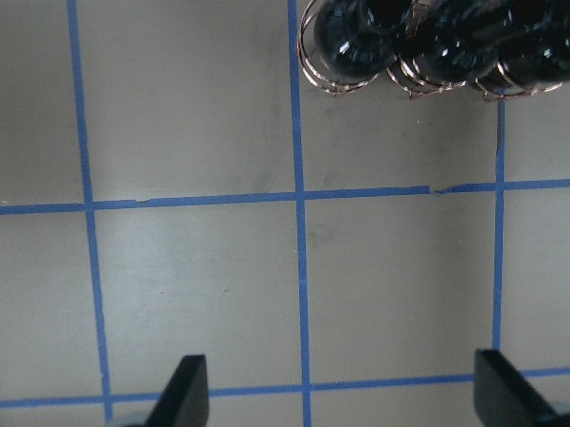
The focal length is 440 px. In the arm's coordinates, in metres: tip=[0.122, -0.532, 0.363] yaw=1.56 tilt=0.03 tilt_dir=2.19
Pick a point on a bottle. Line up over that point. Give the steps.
Bottle: at (344, 24)
Spot straight below the gripper: (309, 225)
Offset right in the image ≈ 0.023 m
Offset up in the image ≈ 0.174 m
Image right, in the arm's axes = (cos(yaw), sin(yaw)) = (cos(1.56), sin(1.56)) = (0.011, 1.000)
Image up, in the arm's axes = (-sin(yaw), cos(yaw)) = (-1.000, 0.011)
Move = offset right * image right + offset up * image up = 0.023 * (0.011, 1.000) + 0.174 * (-1.000, 0.011) = (-0.174, 0.025) m
Target = tip + move = (0.122, -0.532) + (-0.174, 0.025) = (-0.052, -0.507) m
Length of the move = sqrt((-0.174)^2 + 0.025^2) = 0.176 m
Already lined up (within 0.02 m)? 0.176 >= 0.02, so no
